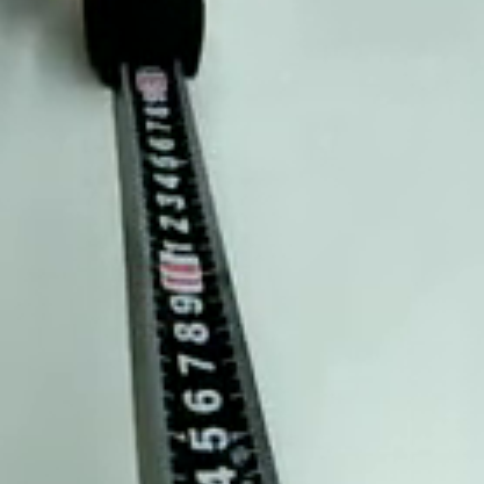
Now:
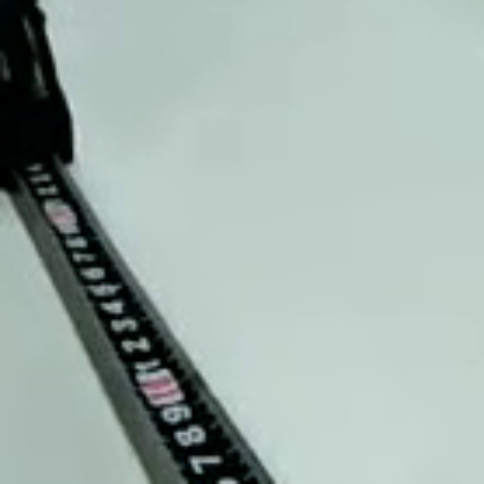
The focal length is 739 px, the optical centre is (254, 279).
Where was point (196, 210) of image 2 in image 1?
[313, 168]
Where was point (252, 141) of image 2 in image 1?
[406, 110]
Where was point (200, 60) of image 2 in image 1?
[379, 10]
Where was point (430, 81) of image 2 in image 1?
out of view
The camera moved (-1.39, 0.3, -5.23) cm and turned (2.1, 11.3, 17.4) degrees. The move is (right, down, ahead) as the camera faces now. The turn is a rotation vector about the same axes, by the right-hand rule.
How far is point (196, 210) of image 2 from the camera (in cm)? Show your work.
Match in image 1: (313, 168)
Lens distortion: small
Without the rotation = (313, 168) rotated by (-2.1, -11.3, -17.4) degrees = (137, 204)
Shift in x = 137 - 196 = -59 px
Pixels from centre = 137 - 254 = -117 px
Depth = (focal length × move right - pixels from centre × move ahead) / shift = (739 × (-1.39) - (-117) × (-5.23)) / (-59) = (-1027.21 - 611.91) / (-59) = -1639.12 / (-59) = 27.8 cm
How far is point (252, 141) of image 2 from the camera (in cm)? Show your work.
Match in image 1: (406, 110)
Lens distortion: too large to triangulate
Estimated depth ≈ 30.4 cm
